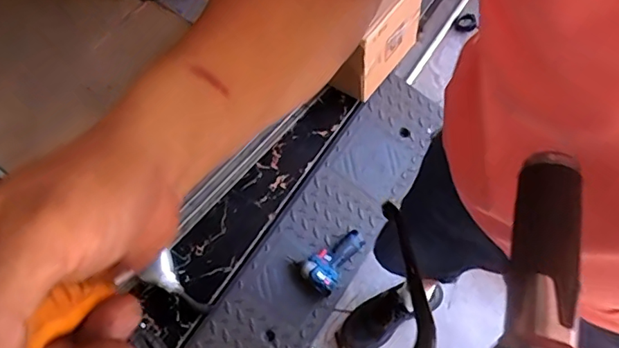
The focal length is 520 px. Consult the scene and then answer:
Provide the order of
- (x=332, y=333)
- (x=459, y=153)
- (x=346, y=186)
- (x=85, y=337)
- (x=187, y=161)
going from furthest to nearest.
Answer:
(x=346, y=186), (x=332, y=333), (x=459, y=153), (x=187, y=161), (x=85, y=337)

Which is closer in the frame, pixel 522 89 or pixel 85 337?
pixel 85 337

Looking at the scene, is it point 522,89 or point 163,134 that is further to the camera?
point 522,89

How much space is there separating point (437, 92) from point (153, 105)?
57.55 inches

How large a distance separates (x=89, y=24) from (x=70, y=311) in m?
1.623

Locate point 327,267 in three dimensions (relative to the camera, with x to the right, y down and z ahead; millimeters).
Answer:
(45, 239, 1319)

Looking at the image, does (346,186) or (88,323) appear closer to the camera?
(88,323)

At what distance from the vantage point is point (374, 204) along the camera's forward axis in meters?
1.436

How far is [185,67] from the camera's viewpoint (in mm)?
281

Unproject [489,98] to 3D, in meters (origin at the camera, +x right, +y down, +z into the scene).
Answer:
(0.139, -0.058, 0.398)

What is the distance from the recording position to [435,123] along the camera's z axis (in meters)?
1.547

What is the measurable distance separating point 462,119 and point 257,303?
960 millimetres

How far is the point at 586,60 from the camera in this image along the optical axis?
262 millimetres

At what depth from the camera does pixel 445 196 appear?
2.134 feet

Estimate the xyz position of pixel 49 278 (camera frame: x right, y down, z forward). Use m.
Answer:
(-0.100, 0.040, 0.199)

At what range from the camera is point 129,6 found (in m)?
1.719

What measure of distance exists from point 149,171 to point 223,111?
6.7 cm

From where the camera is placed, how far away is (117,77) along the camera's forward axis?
5.247 ft

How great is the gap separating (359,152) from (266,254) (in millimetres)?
401

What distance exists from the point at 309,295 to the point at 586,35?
1.164 m

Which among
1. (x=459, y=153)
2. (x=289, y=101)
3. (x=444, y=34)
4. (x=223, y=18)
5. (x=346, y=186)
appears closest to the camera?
(x=223, y=18)

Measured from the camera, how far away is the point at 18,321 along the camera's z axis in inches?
7.53

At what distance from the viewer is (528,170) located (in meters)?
0.302
